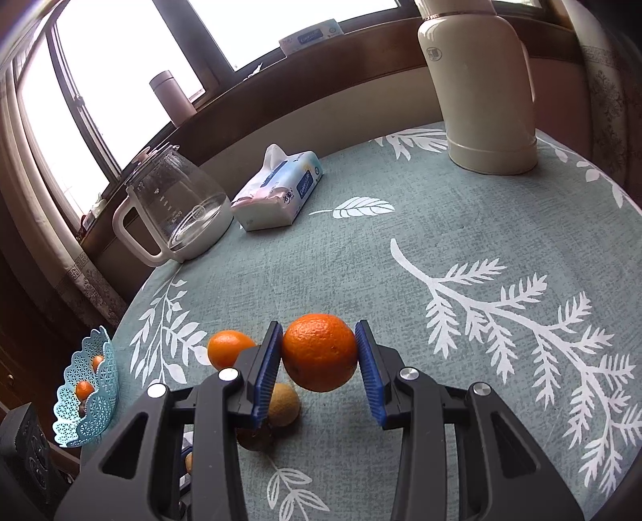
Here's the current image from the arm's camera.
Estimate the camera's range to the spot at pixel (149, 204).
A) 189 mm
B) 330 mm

B) 330 mm

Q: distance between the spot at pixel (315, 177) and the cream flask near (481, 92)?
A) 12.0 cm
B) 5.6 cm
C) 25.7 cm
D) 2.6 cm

C) 25.7 cm

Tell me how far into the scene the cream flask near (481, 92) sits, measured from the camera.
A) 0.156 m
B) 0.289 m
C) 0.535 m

A) 0.156 m

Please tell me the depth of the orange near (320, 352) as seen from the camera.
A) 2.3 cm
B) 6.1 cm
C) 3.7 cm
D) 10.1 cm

D) 10.1 cm

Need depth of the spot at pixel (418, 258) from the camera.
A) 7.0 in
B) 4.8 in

A) 7.0 in

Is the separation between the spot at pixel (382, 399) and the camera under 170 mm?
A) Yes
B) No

A) Yes

